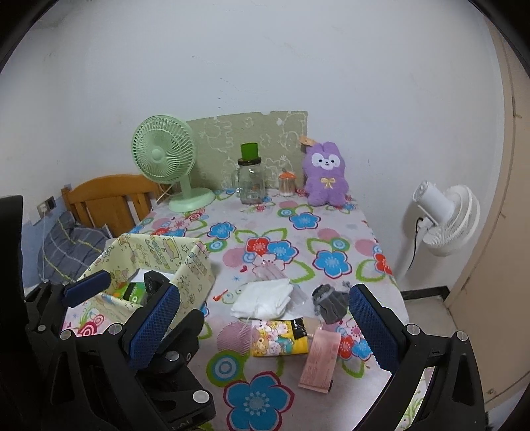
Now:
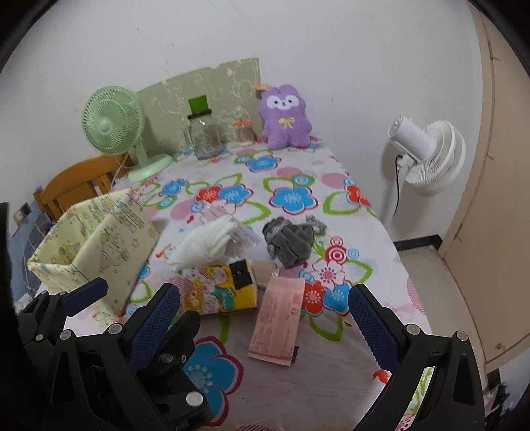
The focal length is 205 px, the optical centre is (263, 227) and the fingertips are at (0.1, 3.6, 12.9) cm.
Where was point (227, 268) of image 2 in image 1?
[288, 323]
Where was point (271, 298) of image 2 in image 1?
[317, 346]
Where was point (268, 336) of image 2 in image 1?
[314, 373]
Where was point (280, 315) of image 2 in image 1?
[324, 359]
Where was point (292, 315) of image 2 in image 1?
[332, 359]
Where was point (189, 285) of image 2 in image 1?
[256, 333]
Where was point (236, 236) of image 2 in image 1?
[291, 296]
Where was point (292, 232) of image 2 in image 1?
[336, 298]
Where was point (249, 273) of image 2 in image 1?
[304, 328]
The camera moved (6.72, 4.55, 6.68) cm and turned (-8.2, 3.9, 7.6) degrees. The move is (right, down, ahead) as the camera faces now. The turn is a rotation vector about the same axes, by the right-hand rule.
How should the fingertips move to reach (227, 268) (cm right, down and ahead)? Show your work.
In image 1: (288, 323)
Lens distortion: too large to triangulate
Estimated depth ≈ 20.2 cm
Right of the camera = (x − centre x) × depth ÷ focal length = (227 − 263) × 20.2 ÷ 205 = -3.5 cm
Down from the camera = (y − centre y) × depth ÷ focal length = (268 − 227) × 20.2 ÷ 205 = 4.0 cm
From the fingertips = (right, down, depth) − fingertips = (-3.5, 4.0, 20.2) − (0.1, 3.6, 12.9) = (-3.6, 0.4, 7.3) cm
Between the fingers? no
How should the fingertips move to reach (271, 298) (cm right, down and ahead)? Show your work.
In image 1: (317, 346)
Lens distortion: too large to triangulate
Estimated depth ≈ 19.5 cm
Right of the camera ≈ 0.8 cm
Down from the camera ≈ 7.1 cm
From the fingertips = (right, down, depth) − fingertips = (0.8, 7.1, 19.5) − (0.1, 3.6, 12.9) = (0.7, 3.5, 6.6) cm
Between the fingers? no
